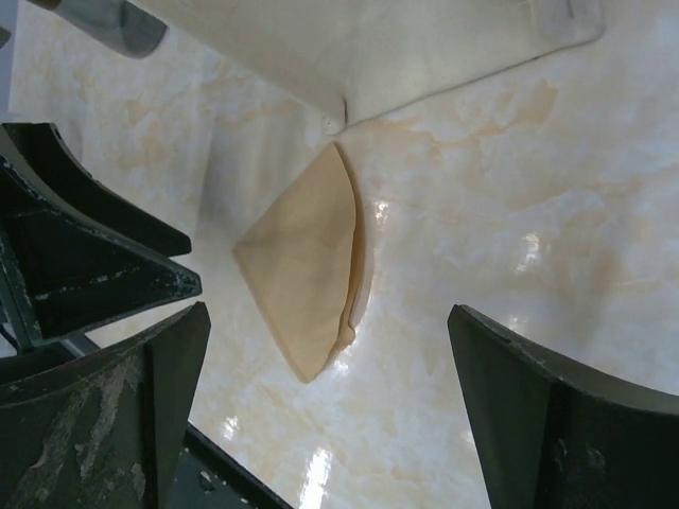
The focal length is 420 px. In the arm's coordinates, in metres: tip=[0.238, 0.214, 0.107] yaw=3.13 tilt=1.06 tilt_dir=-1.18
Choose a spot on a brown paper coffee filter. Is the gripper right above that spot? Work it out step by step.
Brown paper coffee filter: at (300, 255)
Where the gripper would land: (428, 304)
Offset right in the image: about -0.087 m
Offset up in the image: about 0.030 m
Image right, in the arm's axes = (cos(yaw), sin(yaw)) = (cos(3.13), sin(3.13)) = (-1.000, 0.012)
Image up, in the arm's axes = (-sin(yaw), cos(yaw)) = (-0.012, -1.000)
Move = offset right * image right + offset up * image up = -0.087 * (-1.000, 0.012) + 0.030 * (-0.012, -1.000) = (0.087, -0.031) m
New position = tip + move = (0.238, 0.214) + (0.087, -0.031) = (0.325, 0.183) m
Distance to move = sqrt(0.087^2 + (-0.031)^2) = 0.092 m
Lined up (within 0.02 m)? 0.092 >= 0.02, so no
